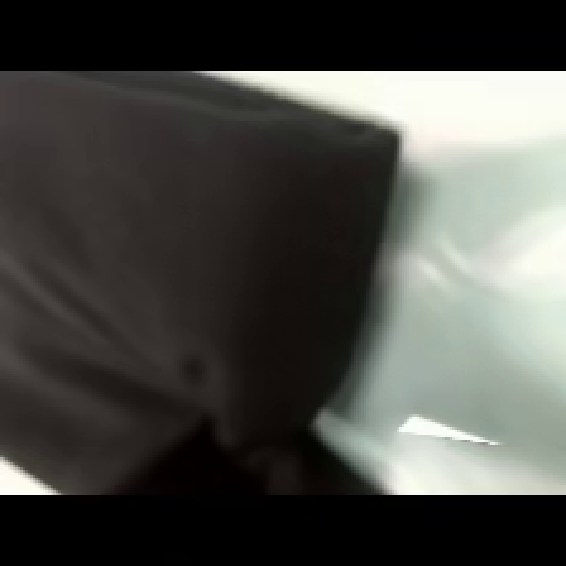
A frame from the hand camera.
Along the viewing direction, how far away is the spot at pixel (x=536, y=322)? 0.110 metres
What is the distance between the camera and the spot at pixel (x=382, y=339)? 0.139 metres
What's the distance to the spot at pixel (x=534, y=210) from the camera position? 0.100 metres
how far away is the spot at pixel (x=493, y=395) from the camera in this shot 0.125 metres
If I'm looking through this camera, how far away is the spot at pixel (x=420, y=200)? 0.116 metres
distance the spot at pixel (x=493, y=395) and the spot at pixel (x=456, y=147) 0.054 metres
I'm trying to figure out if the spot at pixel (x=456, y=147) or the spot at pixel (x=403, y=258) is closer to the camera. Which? the spot at pixel (x=456, y=147)
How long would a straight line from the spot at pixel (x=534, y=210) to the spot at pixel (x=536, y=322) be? 0.022 metres
